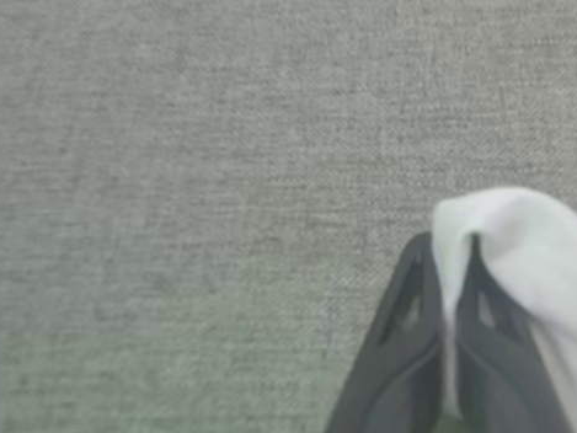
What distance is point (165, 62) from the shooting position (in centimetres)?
14.0

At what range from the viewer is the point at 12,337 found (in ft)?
0.382

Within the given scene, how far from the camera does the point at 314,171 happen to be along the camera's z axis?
0.384 ft

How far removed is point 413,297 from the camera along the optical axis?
8.9 cm

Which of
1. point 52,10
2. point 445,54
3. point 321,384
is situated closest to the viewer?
point 321,384

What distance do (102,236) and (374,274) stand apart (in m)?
0.050

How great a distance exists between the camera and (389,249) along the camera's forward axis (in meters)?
0.105

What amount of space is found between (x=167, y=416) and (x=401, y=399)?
46 millimetres

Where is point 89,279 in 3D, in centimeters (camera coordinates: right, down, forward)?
(-3.3, 1.1, 11.8)

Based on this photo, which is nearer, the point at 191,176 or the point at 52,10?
the point at 191,176

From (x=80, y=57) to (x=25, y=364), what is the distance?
67 millimetres

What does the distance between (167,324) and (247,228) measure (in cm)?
2.1

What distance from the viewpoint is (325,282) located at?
0.106m

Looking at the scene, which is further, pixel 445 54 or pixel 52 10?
pixel 52 10

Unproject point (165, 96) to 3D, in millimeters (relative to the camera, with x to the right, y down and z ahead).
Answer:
(-24, -25, 135)

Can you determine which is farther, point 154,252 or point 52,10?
point 52,10

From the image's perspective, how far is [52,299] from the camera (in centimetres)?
11.8

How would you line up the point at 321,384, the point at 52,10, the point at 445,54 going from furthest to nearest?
the point at 52,10, the point at 445,54, the point at 321,384

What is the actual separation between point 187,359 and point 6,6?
0.339ft

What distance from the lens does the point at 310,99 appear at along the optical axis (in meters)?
0.126

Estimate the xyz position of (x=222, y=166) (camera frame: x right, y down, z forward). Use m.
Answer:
(-0.012, -0.010, 0.123)

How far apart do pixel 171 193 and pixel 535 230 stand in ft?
0.222

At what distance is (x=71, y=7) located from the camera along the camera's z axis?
156 millimetres
